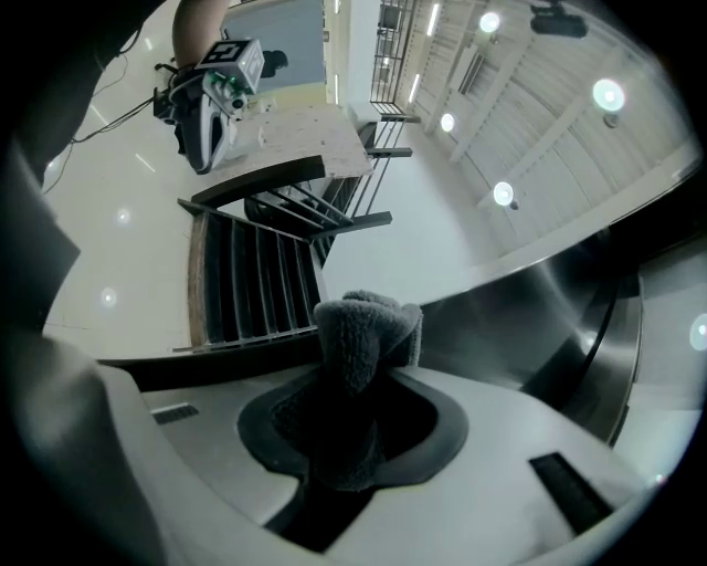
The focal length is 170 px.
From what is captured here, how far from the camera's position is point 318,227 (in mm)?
2171

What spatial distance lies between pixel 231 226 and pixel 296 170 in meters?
0.802

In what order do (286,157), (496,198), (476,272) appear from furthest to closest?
(476,272) > (496,198) > (286,157)

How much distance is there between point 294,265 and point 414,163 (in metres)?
4.157

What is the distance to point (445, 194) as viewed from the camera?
364.5cm

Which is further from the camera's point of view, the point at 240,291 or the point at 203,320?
the point at 240,291

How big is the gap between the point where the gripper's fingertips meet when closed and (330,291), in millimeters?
3001

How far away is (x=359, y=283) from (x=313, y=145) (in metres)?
2.301

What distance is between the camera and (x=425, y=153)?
12.900 feet

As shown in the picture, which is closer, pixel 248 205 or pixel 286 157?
pixel 286 157

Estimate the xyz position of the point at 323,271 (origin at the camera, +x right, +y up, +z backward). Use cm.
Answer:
(-62.7, 12.2, -316.5)

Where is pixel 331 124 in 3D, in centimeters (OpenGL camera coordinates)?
(-29.3, 189.6, -161.3)

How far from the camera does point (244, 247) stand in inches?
58.01

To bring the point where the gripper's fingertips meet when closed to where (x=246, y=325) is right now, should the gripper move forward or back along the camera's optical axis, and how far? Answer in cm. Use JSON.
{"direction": "forward", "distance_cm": 113.7}

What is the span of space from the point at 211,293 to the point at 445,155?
6.198 meters

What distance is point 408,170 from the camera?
145.48 inches

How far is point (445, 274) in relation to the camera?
10.577 ft

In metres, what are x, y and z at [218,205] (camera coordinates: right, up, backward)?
(-1.235, 0.653, -1.172)

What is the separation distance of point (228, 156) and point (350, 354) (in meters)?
2.245

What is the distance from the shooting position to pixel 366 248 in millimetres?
3274

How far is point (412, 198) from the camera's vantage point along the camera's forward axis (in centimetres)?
352.5

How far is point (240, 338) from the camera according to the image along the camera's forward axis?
111.7cm

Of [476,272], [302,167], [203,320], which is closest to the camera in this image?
[203,320]

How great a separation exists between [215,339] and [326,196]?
2.355 m

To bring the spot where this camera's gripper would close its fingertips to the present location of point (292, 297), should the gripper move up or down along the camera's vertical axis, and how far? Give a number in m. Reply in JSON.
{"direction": "down", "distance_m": 0.179}

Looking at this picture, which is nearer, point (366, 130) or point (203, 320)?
point (203, 320)

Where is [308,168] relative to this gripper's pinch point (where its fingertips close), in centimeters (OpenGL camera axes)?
(-37.0, 93.1, -106.7)
